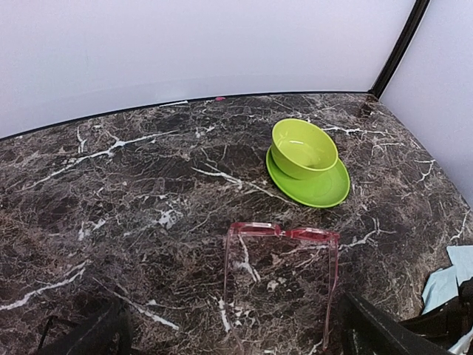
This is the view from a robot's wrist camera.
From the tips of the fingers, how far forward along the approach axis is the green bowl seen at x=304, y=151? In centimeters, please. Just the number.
34.9
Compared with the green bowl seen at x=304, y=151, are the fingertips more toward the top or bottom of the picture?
bottom
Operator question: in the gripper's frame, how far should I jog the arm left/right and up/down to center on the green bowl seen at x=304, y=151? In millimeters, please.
right 126 / down 45
